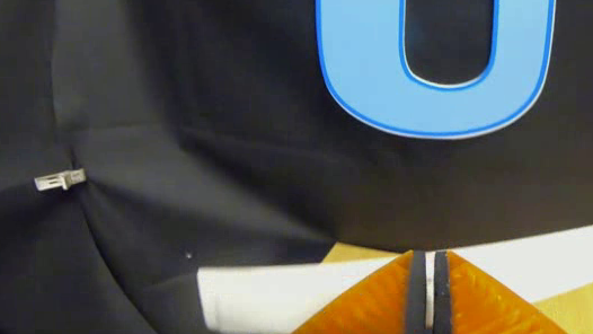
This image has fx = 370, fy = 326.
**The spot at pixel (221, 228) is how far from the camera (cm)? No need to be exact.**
The depth is 73 centimeters.

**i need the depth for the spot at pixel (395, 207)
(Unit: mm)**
561 millimeters or so.

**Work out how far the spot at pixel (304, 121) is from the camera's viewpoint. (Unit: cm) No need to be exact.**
The spot at pixel (304, 121) sits about 52 centimeters away.

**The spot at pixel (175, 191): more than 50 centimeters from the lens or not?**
Yes

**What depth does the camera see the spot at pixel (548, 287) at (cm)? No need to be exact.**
Depth: 13 centimeters.

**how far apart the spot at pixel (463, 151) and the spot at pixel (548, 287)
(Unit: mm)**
Straight line: 339 millimeters.

